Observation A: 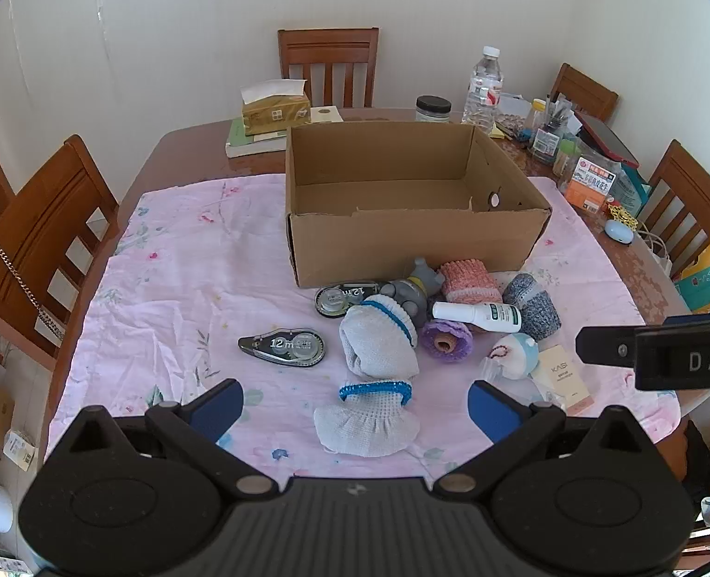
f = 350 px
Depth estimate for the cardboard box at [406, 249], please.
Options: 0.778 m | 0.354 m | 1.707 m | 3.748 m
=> 0.354 m
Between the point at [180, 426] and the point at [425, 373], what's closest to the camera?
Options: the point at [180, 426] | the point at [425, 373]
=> the point at [180, 426]
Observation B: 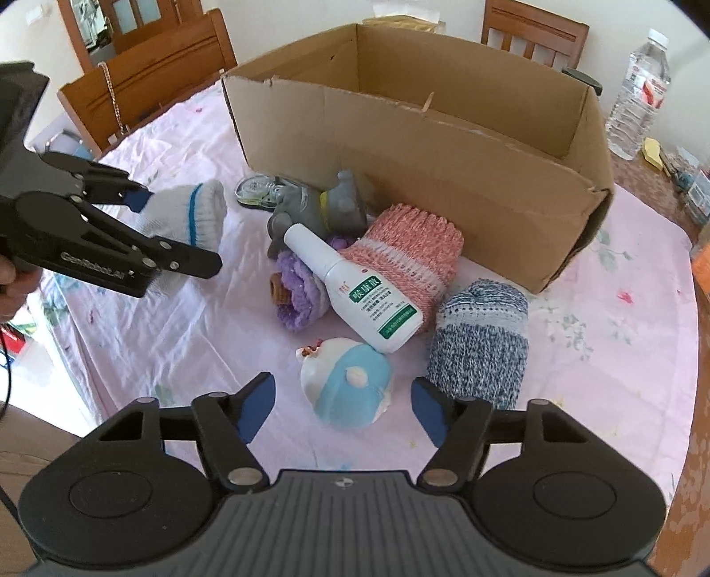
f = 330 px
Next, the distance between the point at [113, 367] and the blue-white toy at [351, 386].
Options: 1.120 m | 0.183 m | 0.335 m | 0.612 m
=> 0.183 m
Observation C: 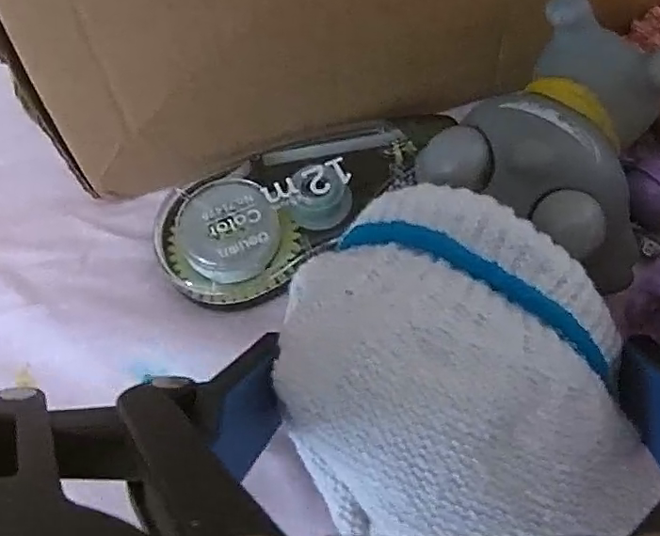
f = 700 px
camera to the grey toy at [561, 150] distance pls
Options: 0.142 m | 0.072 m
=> 0.142 m
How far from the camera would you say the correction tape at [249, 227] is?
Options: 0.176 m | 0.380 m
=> 0.176 m
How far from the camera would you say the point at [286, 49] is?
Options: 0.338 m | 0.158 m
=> 0.158 m
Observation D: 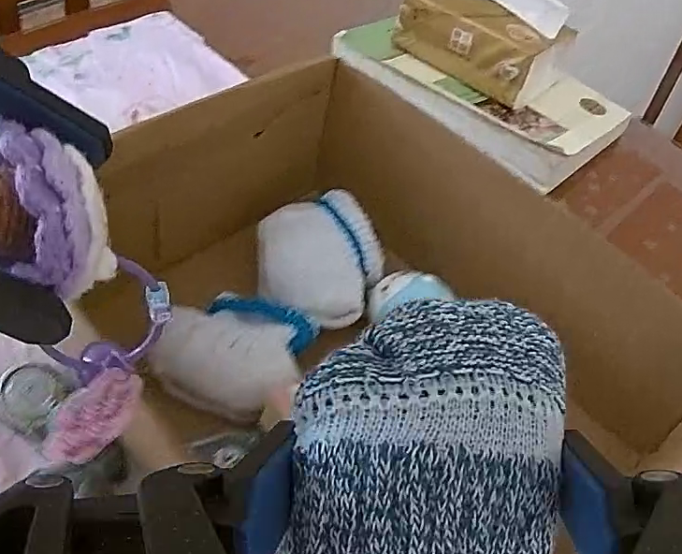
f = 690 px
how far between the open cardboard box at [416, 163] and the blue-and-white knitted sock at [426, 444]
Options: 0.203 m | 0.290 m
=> 0.290 m
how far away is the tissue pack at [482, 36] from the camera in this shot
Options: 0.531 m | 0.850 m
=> 0.531 m
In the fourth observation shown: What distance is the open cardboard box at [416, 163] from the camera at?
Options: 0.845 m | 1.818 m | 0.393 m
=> 0.393 m
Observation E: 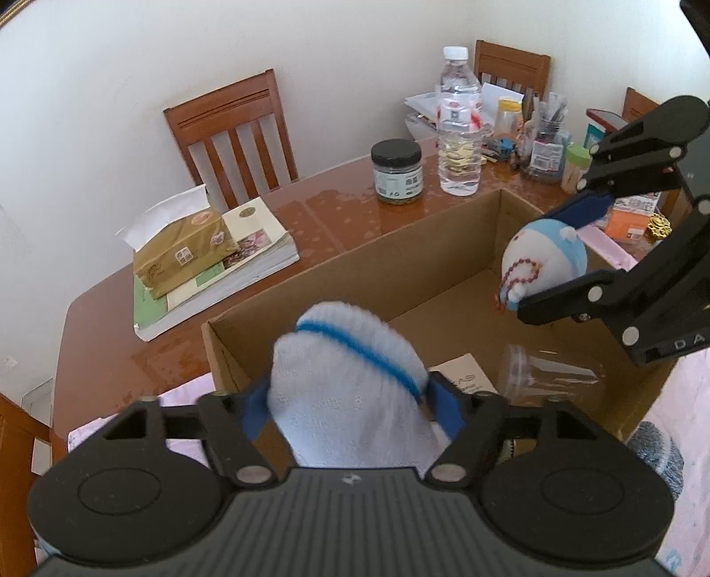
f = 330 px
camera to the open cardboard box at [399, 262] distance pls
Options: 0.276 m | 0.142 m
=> 0.276 m
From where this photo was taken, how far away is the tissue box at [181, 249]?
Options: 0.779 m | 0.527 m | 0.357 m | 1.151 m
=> 0.357 m
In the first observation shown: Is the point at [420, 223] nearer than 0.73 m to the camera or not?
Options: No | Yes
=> Yes
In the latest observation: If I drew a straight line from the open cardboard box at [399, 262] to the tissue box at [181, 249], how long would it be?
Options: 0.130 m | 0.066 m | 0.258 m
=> 0.258 m
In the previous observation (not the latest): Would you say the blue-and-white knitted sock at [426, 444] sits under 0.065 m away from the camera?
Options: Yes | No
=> No
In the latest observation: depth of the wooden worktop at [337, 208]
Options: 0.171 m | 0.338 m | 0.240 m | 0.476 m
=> 0.476 m
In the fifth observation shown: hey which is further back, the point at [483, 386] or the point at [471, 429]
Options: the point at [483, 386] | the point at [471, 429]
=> the point at [483, 386]
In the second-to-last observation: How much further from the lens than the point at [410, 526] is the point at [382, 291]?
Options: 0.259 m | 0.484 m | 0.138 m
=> 0.259 m
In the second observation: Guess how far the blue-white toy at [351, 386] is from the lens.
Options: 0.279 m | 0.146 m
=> 0.146 m
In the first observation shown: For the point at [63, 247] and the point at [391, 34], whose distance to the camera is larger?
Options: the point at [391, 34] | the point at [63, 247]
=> the point at [391, 34]
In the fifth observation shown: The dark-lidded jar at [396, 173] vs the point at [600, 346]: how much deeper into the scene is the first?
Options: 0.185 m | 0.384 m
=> 0.185 m
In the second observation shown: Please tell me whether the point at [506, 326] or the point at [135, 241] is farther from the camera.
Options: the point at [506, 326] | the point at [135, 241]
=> the point at [506, 326]
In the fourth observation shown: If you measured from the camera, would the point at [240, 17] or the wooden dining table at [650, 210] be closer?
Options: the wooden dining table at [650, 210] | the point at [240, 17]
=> the wooden dining table at [650, 210]
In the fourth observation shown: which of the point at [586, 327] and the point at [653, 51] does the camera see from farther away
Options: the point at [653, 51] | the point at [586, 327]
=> the point at [653, 51]
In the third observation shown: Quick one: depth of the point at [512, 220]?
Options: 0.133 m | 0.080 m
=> 0.133 m
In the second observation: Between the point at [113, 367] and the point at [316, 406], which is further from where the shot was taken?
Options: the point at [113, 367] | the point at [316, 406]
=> the point at [113, 367]
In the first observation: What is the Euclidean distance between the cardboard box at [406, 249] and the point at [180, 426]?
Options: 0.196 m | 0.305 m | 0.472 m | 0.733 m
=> 0.305 m
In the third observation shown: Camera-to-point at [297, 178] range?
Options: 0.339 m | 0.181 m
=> 0.181 m
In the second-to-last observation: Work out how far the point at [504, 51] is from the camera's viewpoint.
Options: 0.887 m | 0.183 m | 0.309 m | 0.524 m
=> 0.524 m
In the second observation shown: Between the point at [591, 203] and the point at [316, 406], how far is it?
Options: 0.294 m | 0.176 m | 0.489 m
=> 0.176 m
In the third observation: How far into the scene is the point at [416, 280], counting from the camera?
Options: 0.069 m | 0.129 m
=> 0.129 m
